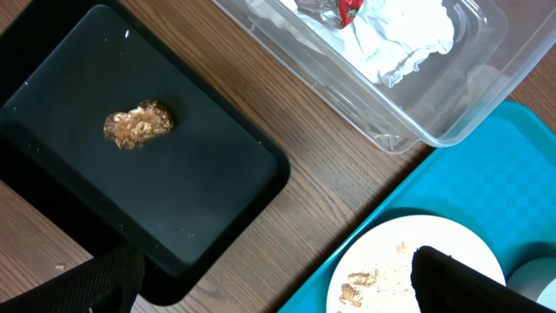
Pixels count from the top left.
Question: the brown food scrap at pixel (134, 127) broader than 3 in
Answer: no

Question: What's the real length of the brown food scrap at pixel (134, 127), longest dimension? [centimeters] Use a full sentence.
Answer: The length of the brown food scrap at pixel (134, 127) is about 6.5 cm.

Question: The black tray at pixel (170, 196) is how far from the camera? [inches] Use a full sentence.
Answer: Seen from the camera, the black tray at pixel (170, 196) lies at a depth of 11.7 in.

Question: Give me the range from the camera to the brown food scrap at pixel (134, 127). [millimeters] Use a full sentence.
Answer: The brown food scrap at pixel (134, 127) appears at a camera distance of 272 mm.

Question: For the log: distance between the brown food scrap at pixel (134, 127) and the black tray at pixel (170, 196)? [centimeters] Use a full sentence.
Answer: The brown food scrap at pixel (134, 127) and the black tray at pixel (170, 196) sit about 7.8 cm from each other.

